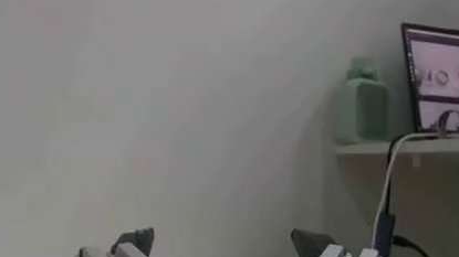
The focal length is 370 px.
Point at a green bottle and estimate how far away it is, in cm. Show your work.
Position in the image: (362, 94)
Edge pixels: (334, 100), (388, 100)
Apparent span = 388 - 334 = 54 px
Real span ≈ 10.1 cm
Depth = focal length · real span / apparent span = 370 · 10.1 / 54 = 69.2 cm
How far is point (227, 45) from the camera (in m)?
0.695
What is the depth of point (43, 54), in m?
0.618
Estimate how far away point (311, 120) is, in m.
0.731
